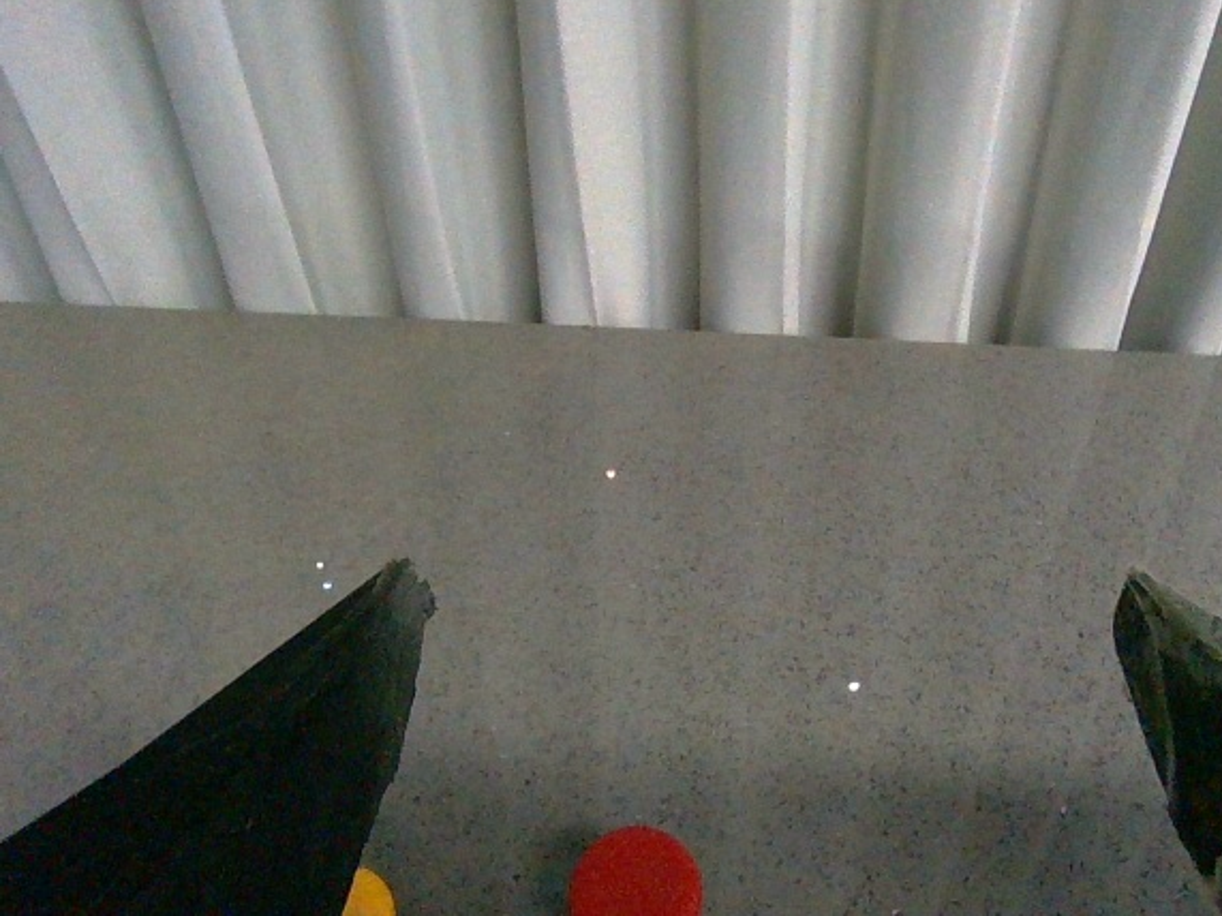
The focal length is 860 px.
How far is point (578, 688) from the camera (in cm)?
39.5
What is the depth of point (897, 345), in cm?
70.9
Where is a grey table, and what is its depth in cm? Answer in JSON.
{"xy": [688, 444], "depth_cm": 57.5}
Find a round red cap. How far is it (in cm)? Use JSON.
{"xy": [638, 874], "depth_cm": 24.0}
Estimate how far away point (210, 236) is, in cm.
69.2
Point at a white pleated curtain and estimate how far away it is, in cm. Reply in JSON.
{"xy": [688, 103], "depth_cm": 62.2}
